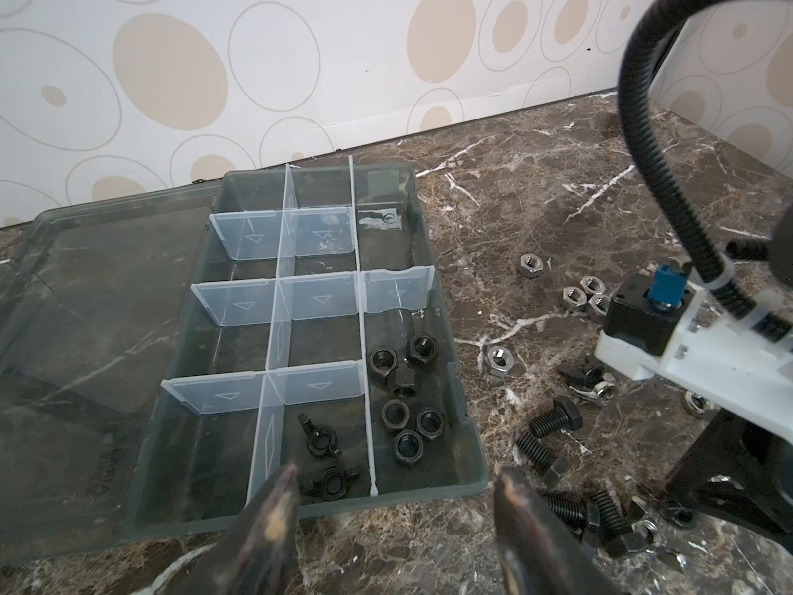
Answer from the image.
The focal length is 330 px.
The silver nut @ (x=532, y=265): still ahead of the fingertips after they advance 40 cm in the direction they face? True or false? Answer: False
Vertically, in the gripper's view, how far is the black screw @ (x=611, y=517) from the jaws' center line? Answer: Down 12.6 cm
In which direction and by how much should the end effector translate sideways to align with the black nut @ (x=383, y=358)? Answer: Left 0.9 cm
From the tips of the fingers, how far forward along the approach axis is the black nut @ (x=383, y=358)? Answer: 16.0 cm
How far forward must the end effector still travel before its fingertips come level with the black screw @ (x=611, y=517)? Answer: 6.7 cm
